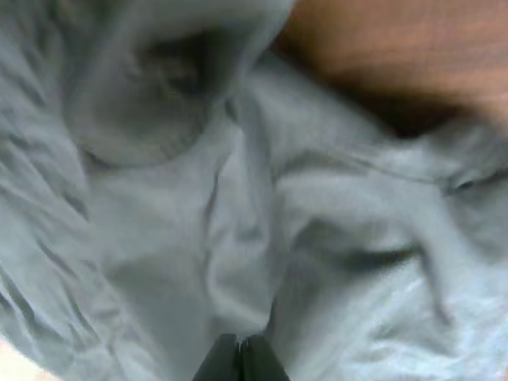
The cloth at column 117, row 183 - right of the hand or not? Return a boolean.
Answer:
false
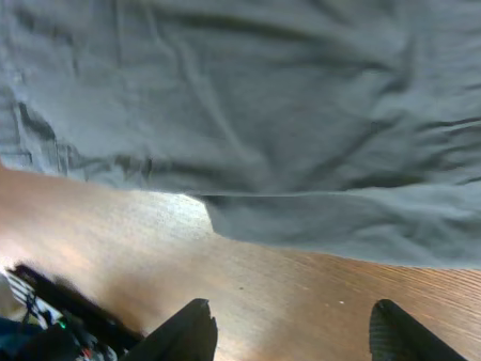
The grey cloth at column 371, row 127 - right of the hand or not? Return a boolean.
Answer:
true
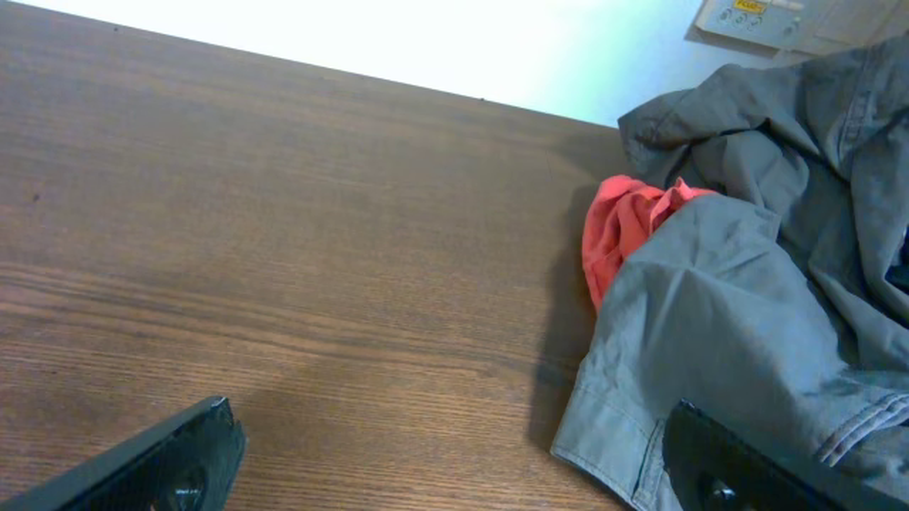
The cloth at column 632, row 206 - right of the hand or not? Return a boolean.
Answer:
true
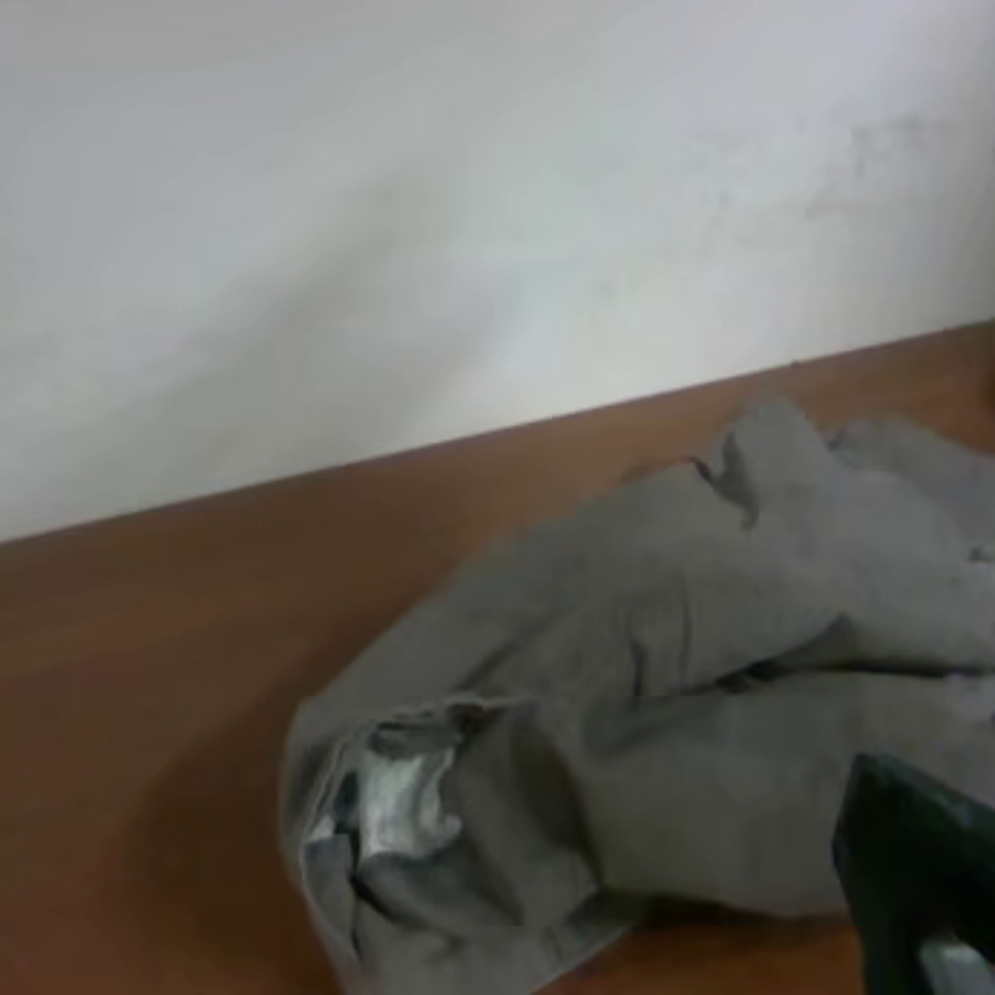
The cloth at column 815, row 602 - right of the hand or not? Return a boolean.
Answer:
true
